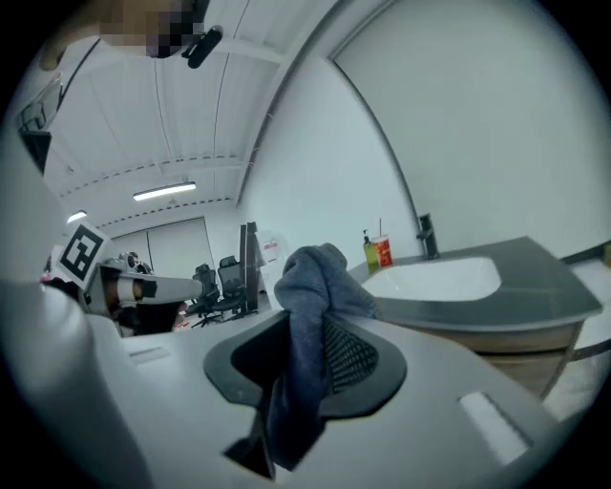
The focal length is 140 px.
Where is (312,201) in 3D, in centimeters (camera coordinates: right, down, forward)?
(2.0, -37.8, 123.6)

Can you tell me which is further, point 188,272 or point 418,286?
point 188,272

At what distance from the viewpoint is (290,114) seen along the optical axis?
116.4 centimetres

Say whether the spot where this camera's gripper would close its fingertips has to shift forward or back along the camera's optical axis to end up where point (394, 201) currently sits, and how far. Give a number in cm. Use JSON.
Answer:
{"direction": "forward", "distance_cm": 59.0}

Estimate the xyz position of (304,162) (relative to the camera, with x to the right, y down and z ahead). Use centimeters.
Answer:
(-5.8, -73.6, 120.3)

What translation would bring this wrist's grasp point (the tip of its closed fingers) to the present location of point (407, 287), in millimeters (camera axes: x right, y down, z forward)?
(380, 118, 375)

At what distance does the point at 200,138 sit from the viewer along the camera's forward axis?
4.732 feet

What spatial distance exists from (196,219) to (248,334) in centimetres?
427.6

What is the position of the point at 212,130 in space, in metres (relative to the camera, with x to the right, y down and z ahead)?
(-1.331, -1.543, 1.423)

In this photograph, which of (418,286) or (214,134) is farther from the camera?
(214,134)

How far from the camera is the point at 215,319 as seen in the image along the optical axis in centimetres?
205.3

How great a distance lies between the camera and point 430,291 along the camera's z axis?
15.88 inches

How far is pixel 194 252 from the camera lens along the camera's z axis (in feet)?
9.88

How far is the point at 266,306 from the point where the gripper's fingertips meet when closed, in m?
2.83

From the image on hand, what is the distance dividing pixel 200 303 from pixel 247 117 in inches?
110.97

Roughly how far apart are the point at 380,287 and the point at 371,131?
84.1cm

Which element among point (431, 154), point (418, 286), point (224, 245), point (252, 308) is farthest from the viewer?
point (224, 245)

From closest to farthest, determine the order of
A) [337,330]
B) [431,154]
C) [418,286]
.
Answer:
[337,330], [418,286], [431,154]

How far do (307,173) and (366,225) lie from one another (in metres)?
0.71

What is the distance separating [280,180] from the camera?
1.59 m

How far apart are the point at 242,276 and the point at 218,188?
2114mm

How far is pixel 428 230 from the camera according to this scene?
17.72 inches

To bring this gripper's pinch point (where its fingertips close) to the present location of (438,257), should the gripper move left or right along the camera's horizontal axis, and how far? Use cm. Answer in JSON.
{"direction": "right", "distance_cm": 49.8}

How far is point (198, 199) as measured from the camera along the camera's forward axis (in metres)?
2.90

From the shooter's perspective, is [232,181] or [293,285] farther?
[232,181]

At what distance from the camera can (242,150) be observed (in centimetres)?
203.4

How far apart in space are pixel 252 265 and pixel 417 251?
2536 mm
